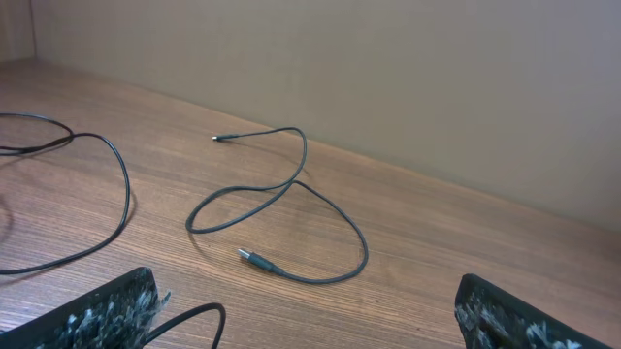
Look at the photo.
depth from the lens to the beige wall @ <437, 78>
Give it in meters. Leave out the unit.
0.566
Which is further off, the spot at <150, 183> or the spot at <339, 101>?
spot at <339, 101>
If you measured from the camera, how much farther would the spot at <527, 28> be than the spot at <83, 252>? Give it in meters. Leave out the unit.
0.242
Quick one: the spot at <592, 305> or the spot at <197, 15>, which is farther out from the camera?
spot at <197, 15>
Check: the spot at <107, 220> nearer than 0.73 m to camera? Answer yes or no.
Yes.
